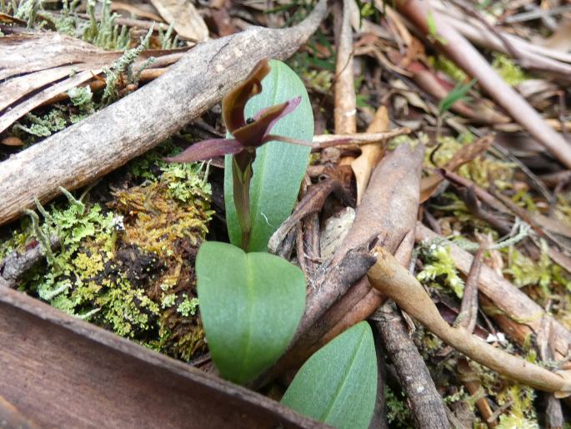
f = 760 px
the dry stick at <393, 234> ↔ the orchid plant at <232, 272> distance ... 7 cm
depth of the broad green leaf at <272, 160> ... 23 cm
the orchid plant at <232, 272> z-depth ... 19 cm
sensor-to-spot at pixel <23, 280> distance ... 21 cm
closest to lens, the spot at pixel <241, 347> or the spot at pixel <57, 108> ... the spot at pixel <241, 347>
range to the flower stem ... 21 cm
